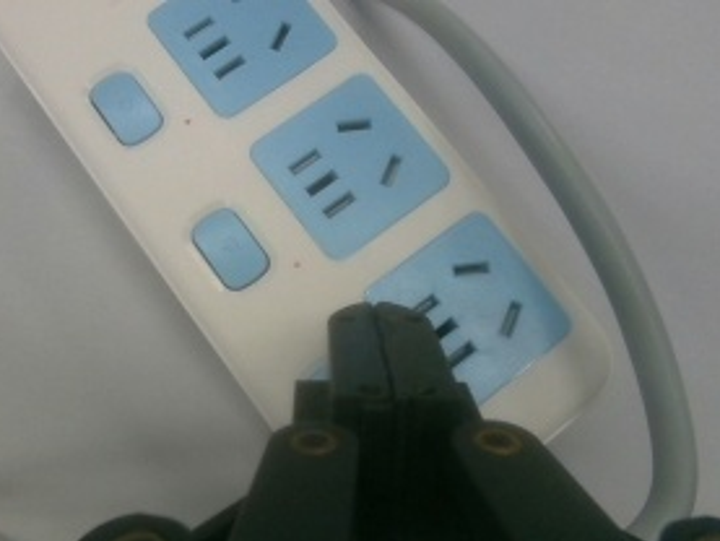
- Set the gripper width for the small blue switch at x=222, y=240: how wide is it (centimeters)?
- About 1 centimeter.
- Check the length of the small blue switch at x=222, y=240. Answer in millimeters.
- About 18 millimeters.
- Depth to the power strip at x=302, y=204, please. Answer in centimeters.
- About 13 centimeters.
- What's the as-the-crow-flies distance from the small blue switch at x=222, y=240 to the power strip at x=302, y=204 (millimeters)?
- About 20 millimeters.
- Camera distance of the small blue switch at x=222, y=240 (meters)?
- About 0.12 meters.
